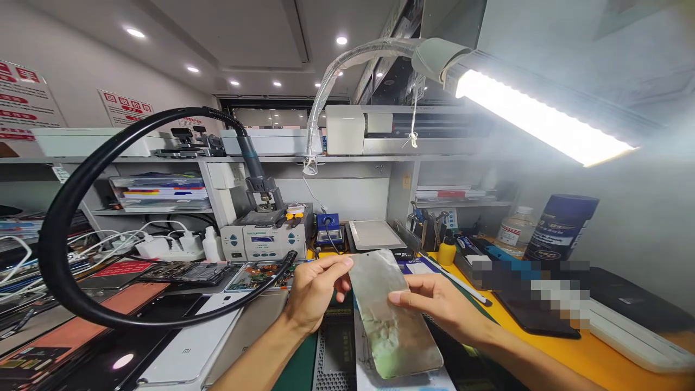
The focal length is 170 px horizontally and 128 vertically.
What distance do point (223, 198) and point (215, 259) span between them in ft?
0.67

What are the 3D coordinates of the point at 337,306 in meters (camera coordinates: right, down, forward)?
(-0.013, 0.266, 0.314)

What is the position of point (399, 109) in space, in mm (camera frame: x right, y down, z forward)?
(139, -289, 441)

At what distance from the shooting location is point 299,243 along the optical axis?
42.5cm

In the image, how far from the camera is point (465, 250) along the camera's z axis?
0.47m

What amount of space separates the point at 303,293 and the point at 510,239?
570 millimetres

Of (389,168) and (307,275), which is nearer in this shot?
(307,275)

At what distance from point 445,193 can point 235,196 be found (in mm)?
638

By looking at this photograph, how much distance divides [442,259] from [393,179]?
366 mm

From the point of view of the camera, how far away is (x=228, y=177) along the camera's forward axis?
0.45 m

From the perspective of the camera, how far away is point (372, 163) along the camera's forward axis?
2.045 ft

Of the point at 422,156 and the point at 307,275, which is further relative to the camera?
the point at 422,156

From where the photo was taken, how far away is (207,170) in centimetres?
42.9

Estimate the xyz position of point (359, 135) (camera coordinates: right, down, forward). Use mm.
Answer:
(34, -181, 398)

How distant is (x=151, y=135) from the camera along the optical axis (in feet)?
1.41

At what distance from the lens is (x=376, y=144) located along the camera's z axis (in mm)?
428

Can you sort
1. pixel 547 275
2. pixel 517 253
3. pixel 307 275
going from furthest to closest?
1. pixel 517 253
2. pixel 547 275
3. pixel 307 275

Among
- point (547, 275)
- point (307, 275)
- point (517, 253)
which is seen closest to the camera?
point (307, 275)

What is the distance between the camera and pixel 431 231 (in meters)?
0.48

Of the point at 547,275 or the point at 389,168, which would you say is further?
the point at 389,168

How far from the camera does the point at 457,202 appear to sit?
0.52 m

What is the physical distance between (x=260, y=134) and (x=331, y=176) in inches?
11.98

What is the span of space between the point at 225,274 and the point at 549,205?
0.76 meters
